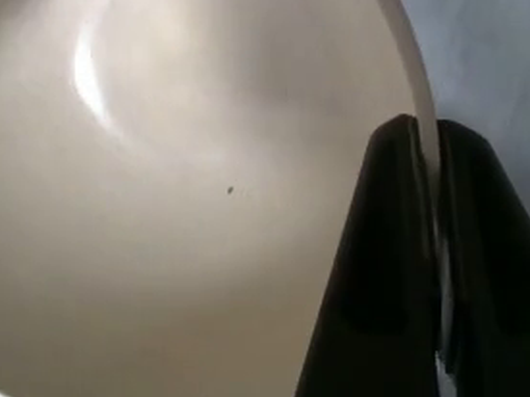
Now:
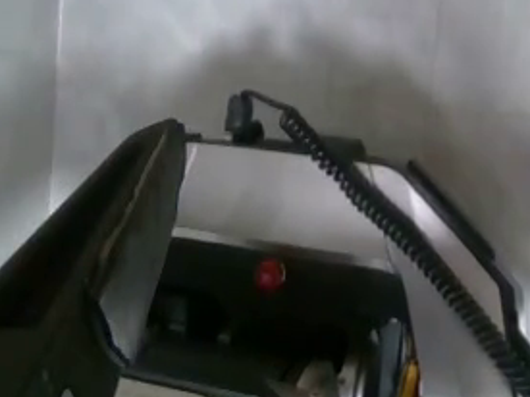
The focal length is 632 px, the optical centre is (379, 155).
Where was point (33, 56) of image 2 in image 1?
hidden
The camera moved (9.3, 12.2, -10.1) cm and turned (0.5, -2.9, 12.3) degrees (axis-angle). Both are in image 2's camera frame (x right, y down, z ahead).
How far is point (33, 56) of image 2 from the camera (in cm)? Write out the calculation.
Same point in image 1: hidden, so can't triangulate
Depth ≈ 89.4 cm
